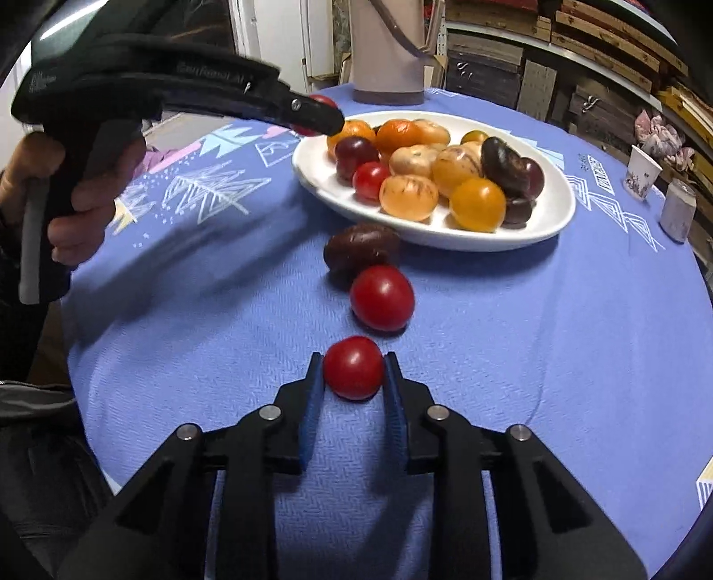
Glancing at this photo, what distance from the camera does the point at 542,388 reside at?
11.3 cm

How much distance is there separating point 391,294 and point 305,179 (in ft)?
0.359

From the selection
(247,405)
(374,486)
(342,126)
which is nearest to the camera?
(374,486)

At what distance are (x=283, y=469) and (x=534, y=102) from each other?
156.1cm

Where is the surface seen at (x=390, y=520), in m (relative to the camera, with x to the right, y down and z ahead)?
(0.016, 0.093, 0.083)

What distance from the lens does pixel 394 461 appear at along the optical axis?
101 mm

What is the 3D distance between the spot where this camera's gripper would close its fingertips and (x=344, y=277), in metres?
0.060

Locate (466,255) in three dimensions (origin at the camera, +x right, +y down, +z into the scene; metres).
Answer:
(0.078, -0.026, 0.175)

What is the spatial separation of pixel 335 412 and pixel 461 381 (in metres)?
0.063

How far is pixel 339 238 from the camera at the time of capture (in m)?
0.138

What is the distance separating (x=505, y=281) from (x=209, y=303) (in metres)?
0.193

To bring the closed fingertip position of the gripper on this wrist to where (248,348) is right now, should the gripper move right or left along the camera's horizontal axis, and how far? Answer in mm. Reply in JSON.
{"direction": "left", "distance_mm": 57}

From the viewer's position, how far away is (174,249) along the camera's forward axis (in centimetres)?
19.9

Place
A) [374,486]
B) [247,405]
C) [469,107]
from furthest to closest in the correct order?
[469,107] > [247,405] > [374,486]

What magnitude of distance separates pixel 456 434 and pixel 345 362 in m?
0.056

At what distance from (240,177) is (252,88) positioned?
22.0cm

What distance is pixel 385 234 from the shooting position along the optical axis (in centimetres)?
13.7

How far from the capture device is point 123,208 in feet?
0.865

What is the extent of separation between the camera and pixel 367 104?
46.5 cm

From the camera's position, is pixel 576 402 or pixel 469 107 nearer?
pixel 576 402

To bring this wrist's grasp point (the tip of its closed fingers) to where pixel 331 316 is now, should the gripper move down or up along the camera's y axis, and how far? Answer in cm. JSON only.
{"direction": "up", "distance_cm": 2.4}

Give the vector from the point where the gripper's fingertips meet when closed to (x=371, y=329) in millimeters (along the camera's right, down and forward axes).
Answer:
(9, -17, 15)

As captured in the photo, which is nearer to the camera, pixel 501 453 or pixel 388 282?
pixel 501 453

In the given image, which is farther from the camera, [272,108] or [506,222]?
[506,222]

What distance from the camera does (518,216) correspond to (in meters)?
0.168

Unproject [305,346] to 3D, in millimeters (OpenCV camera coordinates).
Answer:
(-24, 27, 140)

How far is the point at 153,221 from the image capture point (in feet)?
0.770
